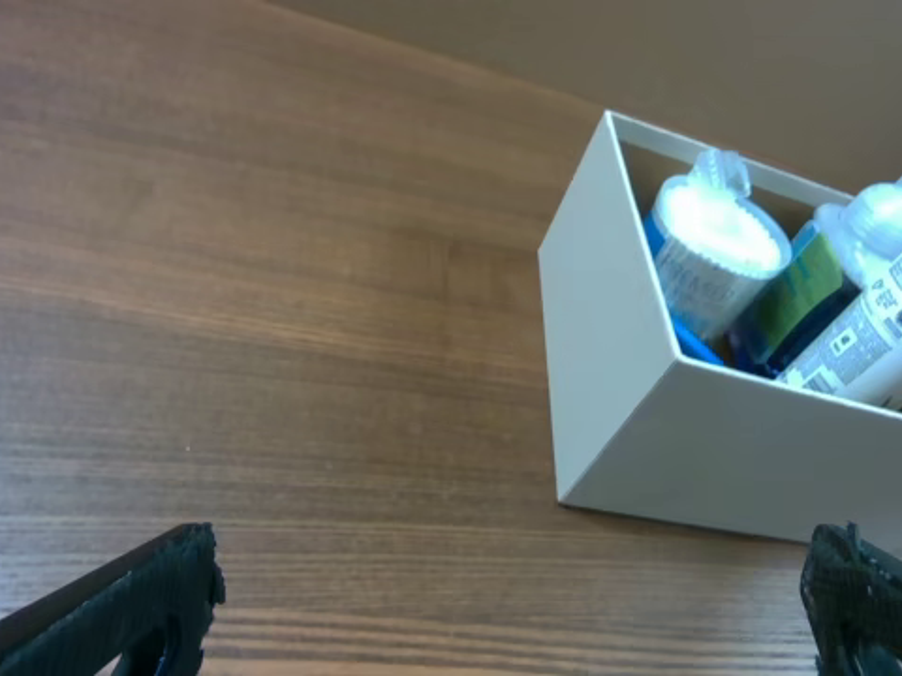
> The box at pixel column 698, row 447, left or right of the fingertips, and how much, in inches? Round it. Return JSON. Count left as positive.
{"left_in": -3}
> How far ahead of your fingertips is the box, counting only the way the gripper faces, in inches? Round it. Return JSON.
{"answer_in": 5}
